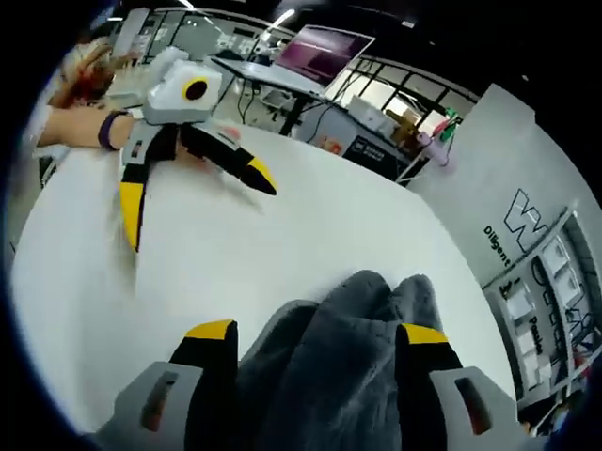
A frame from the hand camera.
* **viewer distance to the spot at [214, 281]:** 15.3 centimetres
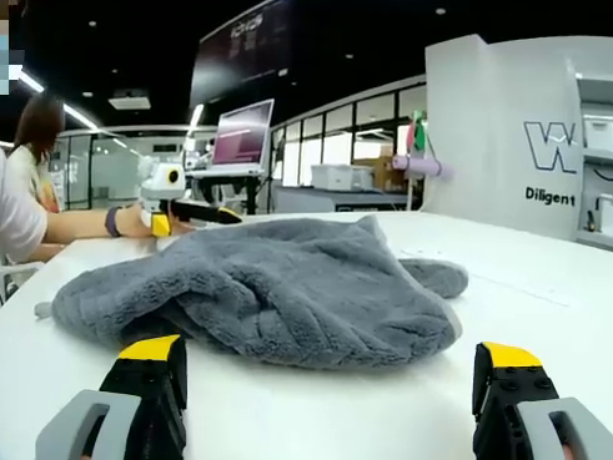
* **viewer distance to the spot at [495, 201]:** 205.9 centimetres
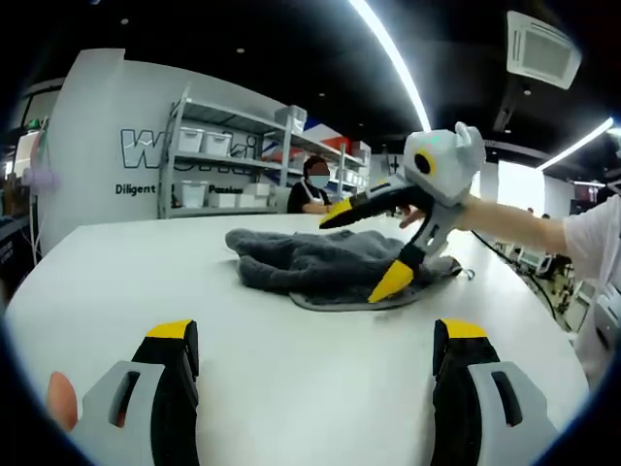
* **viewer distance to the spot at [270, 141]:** 310.1 centimetres
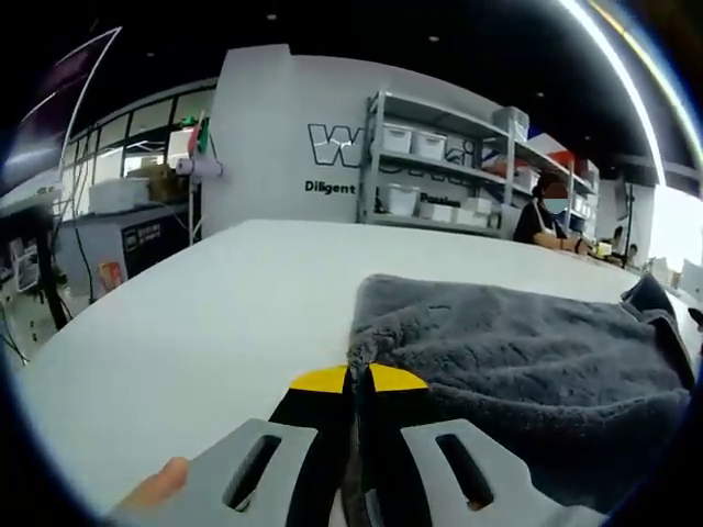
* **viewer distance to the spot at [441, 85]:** 219.8 centimetres
